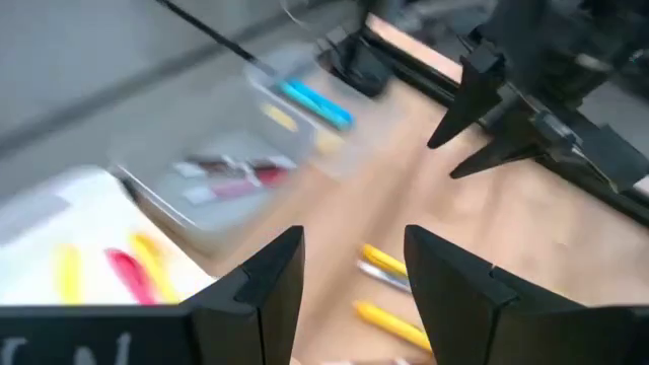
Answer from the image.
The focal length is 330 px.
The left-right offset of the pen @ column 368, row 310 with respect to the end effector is 0.035 m right.
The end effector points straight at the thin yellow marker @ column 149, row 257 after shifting 0.196 m left and 0.130 m down.
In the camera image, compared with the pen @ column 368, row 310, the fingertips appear higher.
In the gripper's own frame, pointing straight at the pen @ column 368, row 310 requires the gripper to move down.
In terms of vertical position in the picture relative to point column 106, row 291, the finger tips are further up.
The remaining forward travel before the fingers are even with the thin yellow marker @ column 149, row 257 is 0.197 m.
